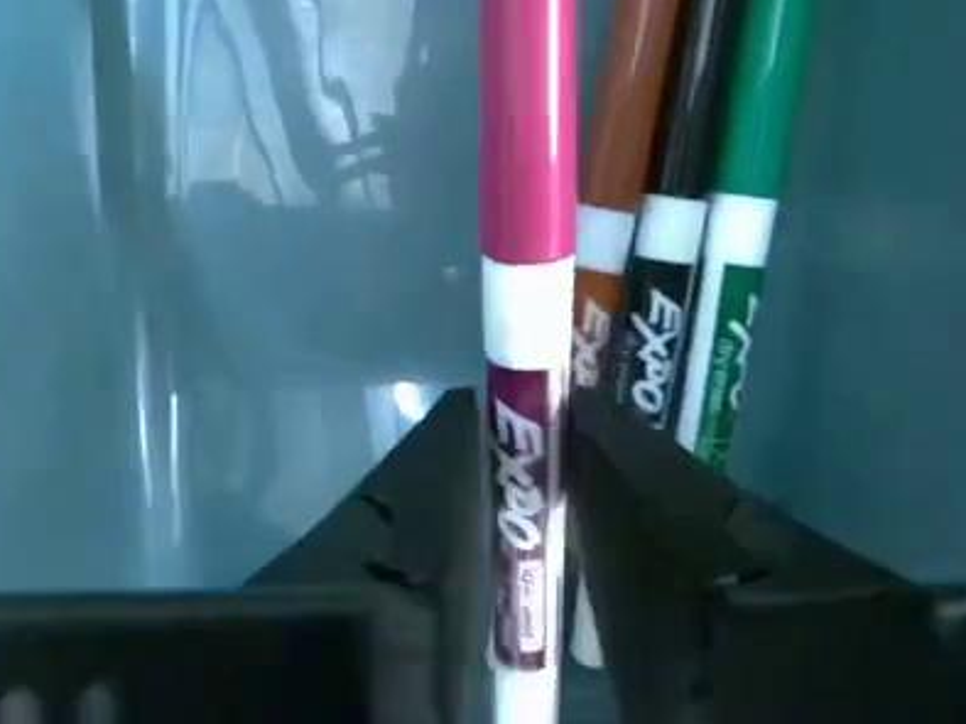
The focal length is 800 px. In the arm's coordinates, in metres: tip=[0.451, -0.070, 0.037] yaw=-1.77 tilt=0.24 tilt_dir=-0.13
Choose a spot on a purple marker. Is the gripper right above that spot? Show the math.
Purple marker: at (518, 249)
Going straight down, the gripper lands at: (530, 416)
Offset right in the image ≈ -0.004 m
Offset up in the image ≈ 0.024 m
Image right, in the arm's axes = (cos(yaw), sin(yaw)) = (cos(-1.77), sin(-1.77)) = (-0.198, -0.980)
Image up, in the arm's axes = (-sin(yaw), cos(yaw)) = (0.980, -0.198)
Move = offset right · image right + offset up · image up = -0.004 · (-0.198, -0.980) + 0.024 · (0.980, -0.198) = (0.024, -0.001) m
Goal = tip + move = (0.451, -0.070) + (0.024, -0.001) = (0.475, -0.071) m
Length of the move = √(0.024² + (-0.001)²) = 0.024 m
Lined up (within 0.02 m)? 0.024 ≥ 0.02, so no
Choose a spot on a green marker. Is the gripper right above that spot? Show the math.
Green marker: at (773, 45)
Going straight down, the gripper lands at: (530, 416)
Offset right in the image ≈ 0.040 m
Offset up in the image ≈ 0.054 m
Image right, in the arm's axes = (cos(yaw), sin(yaw)) = (cos(-1.77), sin(-1.77)) = (-0.198, -0.980)
Image up, in the arm's axes = (-sin(yaw), cos(yaw)) = (0.980, -0.198)
Move = offset right · image right + offset up · image up = 0.040 · (-0.198, -0.980) + 0.054 · (0.980, -0.198) = (0.045, -0.050) m
Goal = tip + move = (0.451, -0.070) + (0.045, -0.050) = (0.496, -0.120) m
Length of the move = √(0.045² + (-0.050)²) = 0.067 m
Lined up (within 0.02 m)? 0.067 ≥ 0.02, so no
